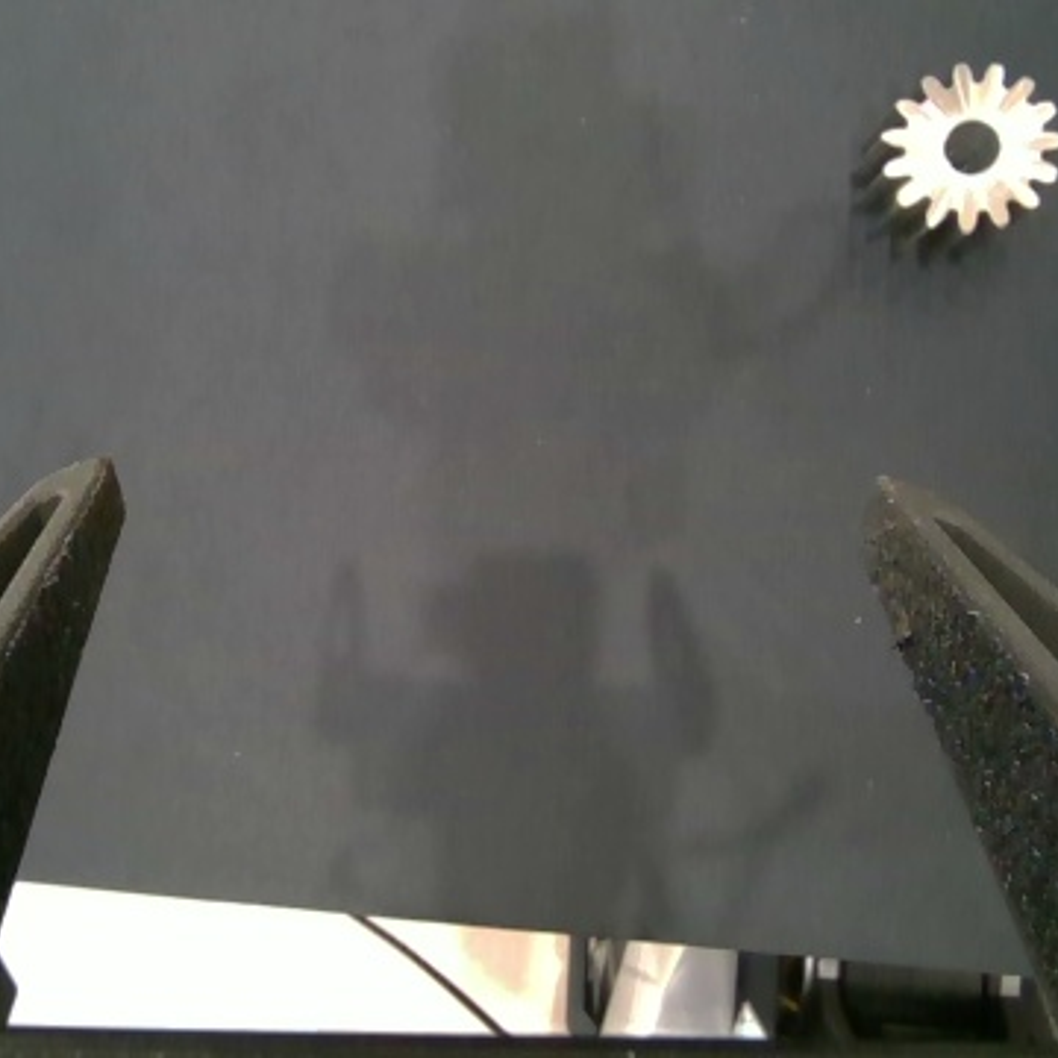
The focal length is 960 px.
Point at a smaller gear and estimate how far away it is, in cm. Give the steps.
Pixel: (971, 145)
Endpoints: (894, 149), (1056, 149)
Size in the image = 1056 - 894 = 162 px
True size: about 4.7 cm
Depth = focal length * true size / size in the image = 960 * 4.7 / 162 = 27.9 cm
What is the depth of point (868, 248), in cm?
31.6
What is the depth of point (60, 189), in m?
0.35
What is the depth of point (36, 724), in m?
0.10
